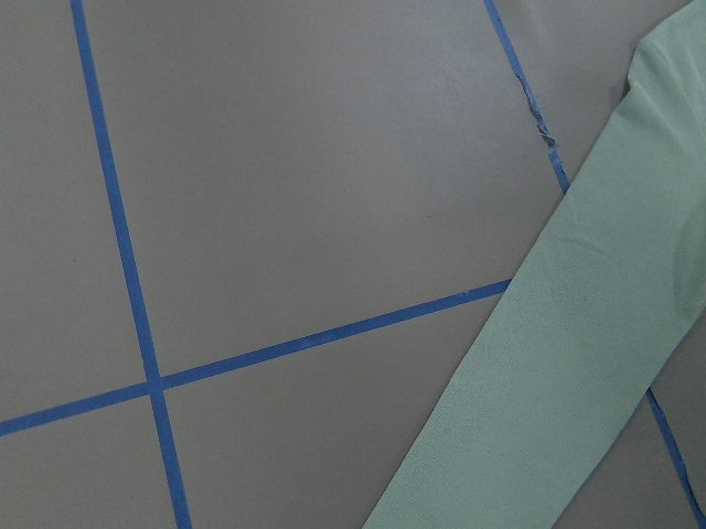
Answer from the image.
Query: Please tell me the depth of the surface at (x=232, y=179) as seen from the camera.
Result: 44.3 cm
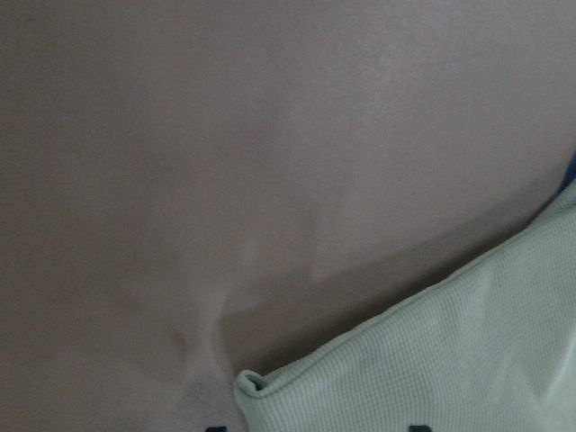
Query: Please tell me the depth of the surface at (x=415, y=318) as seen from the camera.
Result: 17.9 cm
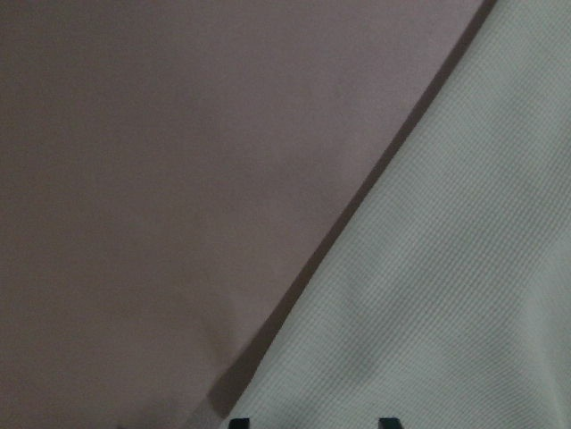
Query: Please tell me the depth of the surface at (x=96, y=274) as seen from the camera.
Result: 16.0 cm
